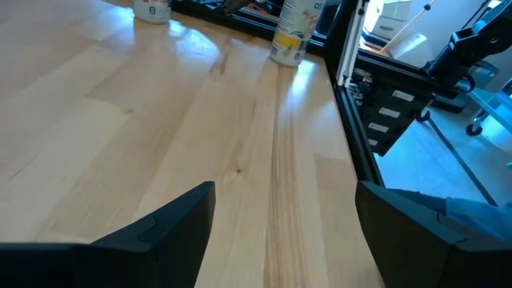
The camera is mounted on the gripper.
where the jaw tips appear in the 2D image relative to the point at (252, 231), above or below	above
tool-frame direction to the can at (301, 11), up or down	up
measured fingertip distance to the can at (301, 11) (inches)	13.6
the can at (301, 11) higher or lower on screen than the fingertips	higher
